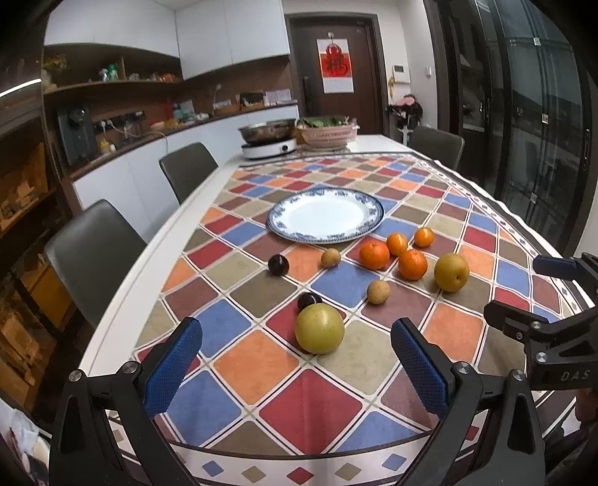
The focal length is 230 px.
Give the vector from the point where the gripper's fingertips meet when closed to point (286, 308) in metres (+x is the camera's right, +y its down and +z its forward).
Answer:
(-0.011, 0.030, 0.138)

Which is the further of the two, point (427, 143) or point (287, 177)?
point (427, 143)

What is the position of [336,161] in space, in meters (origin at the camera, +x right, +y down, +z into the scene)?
(0.141, -0.323, 0.746)

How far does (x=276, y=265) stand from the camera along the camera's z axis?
0.307 metres

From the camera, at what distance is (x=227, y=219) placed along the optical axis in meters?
0.486

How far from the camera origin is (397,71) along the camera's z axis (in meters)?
1.668

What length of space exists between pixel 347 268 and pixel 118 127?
1.803m

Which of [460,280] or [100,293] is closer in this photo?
[460,280]

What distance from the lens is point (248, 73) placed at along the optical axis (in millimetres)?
1724

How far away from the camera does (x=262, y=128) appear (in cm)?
83.2

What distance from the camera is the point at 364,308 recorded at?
253mm

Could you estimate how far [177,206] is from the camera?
1361 mm

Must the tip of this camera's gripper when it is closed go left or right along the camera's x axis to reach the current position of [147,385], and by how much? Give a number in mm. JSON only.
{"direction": "left", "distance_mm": 49}

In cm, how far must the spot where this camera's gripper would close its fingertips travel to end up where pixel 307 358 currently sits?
10.7

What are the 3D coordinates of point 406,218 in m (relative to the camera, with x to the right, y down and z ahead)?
(0.208, -0.068, 0.397)

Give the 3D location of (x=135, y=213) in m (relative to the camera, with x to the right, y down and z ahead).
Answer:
(-0.830, -0.211, 0.962)

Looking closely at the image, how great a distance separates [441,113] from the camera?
1424 millimetres

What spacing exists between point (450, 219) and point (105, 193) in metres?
1.238

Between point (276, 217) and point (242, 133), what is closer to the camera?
point (276, 217)

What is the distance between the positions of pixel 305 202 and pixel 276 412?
1.329 feet

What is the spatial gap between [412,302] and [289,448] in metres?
0.206

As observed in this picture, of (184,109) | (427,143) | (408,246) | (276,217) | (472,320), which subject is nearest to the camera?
(472,320)

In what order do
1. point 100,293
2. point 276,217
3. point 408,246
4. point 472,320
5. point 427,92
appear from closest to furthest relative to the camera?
point 472,320
point 408,246
point 276,217
point 100,293
point 427,92

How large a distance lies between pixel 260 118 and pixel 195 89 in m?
0.860

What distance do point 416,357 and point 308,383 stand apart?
142mm

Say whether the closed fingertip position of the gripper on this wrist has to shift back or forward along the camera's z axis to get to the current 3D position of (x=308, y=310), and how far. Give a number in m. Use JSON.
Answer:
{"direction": "forward", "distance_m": 0.080}

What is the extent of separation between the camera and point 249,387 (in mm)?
192
